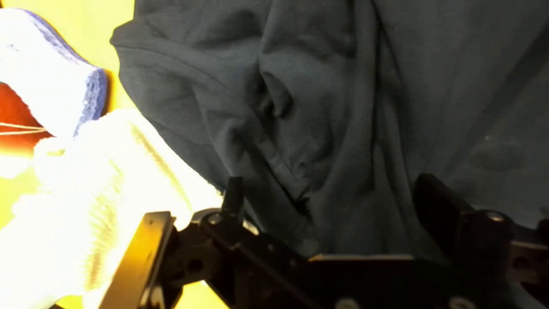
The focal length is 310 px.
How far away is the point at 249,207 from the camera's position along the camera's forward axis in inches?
6.77

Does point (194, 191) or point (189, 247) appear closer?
point (189, 247)

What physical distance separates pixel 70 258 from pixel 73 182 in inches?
2.26

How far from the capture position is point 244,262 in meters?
0.091

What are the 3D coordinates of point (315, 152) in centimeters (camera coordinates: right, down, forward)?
(2.2, -0.1, 17.0)

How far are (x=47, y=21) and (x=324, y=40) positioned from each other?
0.760 ft

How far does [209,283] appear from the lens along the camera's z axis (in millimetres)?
114

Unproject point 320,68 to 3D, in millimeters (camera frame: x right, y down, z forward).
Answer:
(23, -44, 161)

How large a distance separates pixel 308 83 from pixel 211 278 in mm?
101

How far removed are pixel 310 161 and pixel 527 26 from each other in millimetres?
110

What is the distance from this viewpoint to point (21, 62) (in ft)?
0.814

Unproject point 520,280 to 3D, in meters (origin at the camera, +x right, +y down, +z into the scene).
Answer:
(0.090, 0.046, 0.116)

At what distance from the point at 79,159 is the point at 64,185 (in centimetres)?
3.1

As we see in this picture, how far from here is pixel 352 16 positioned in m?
0.156

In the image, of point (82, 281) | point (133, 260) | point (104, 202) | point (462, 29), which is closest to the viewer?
point (133, 260)

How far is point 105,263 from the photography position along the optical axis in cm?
24.5

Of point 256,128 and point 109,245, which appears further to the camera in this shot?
point 109,245

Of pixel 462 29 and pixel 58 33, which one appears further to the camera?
pixel 58 33

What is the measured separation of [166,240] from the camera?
3.97 inches

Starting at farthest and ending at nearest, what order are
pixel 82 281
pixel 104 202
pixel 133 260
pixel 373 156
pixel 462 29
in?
1. pixel 82 281
2. pixel 104 202
3. pixel 373 156
4. pixel 462 29
5. pixel 133 260

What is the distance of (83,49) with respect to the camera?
247 millimetres

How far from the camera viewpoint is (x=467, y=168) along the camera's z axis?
158mm

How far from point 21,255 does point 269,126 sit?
0.817 feet
